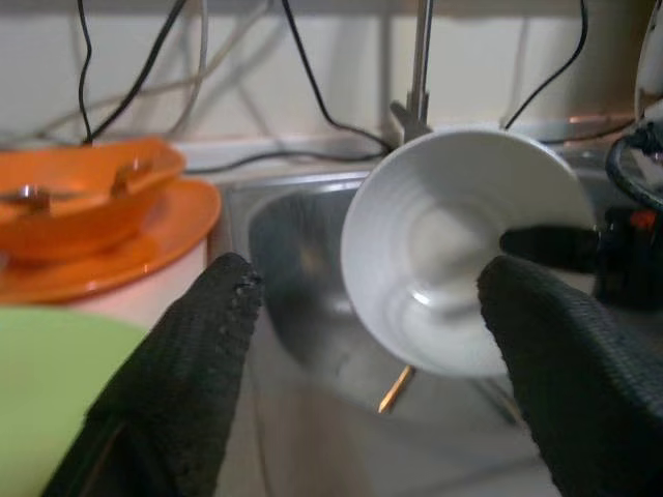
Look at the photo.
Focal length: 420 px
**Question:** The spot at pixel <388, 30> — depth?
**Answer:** 51.8cm

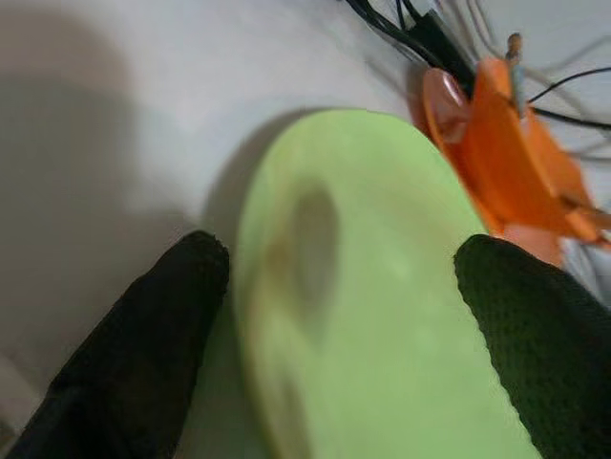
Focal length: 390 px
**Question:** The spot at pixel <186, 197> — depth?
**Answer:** 12.0cm

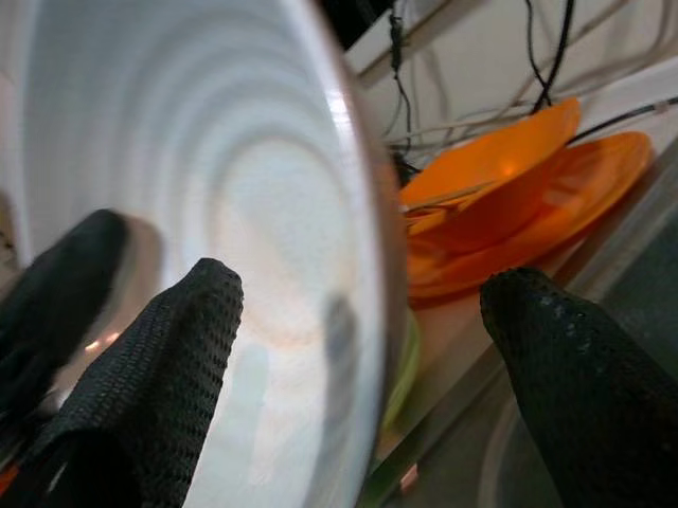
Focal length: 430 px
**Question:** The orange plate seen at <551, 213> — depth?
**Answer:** 32.0cm

